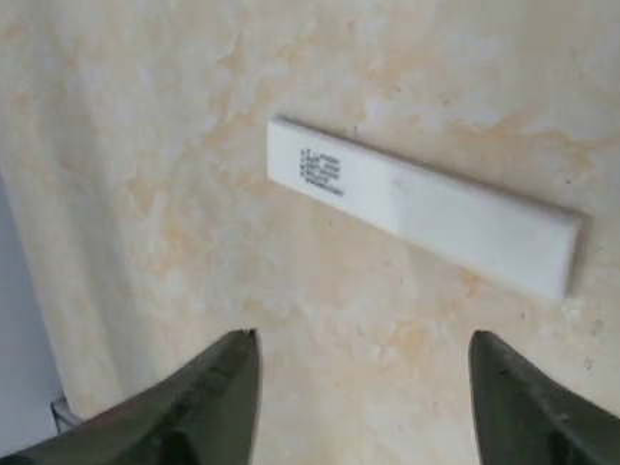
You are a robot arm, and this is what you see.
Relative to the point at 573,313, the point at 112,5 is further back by 192 millimetres.
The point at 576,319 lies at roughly 188 millimetres from the camera.
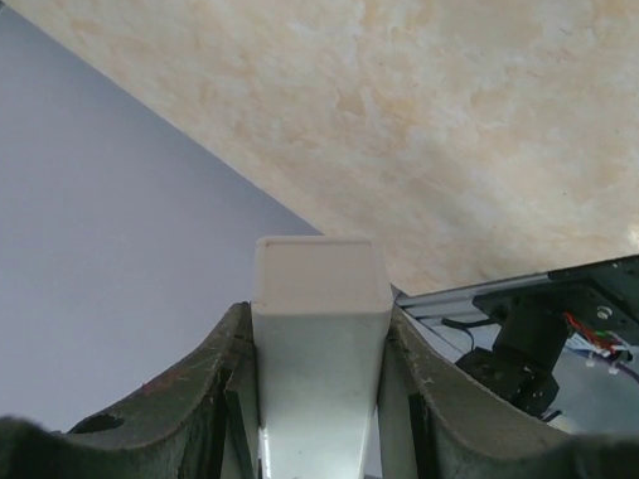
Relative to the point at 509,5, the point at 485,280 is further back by 316 millimetres.
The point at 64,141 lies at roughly 760 millimetres from the camera.
